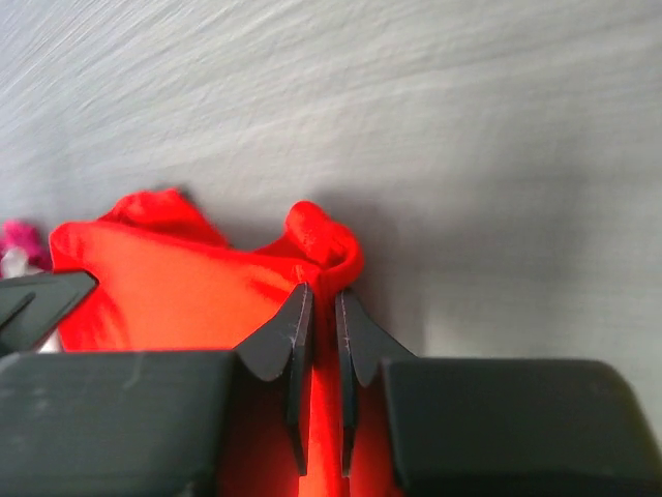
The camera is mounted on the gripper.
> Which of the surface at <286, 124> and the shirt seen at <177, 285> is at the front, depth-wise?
The surface at <286, 124>
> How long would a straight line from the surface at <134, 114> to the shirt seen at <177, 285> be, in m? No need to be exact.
0.12 meters
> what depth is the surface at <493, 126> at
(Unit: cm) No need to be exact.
13 centimeters
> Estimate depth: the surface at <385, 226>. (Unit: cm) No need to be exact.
16 centimeters
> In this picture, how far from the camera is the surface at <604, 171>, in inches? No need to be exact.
4 inches
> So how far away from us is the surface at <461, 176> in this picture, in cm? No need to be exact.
13 centimeters
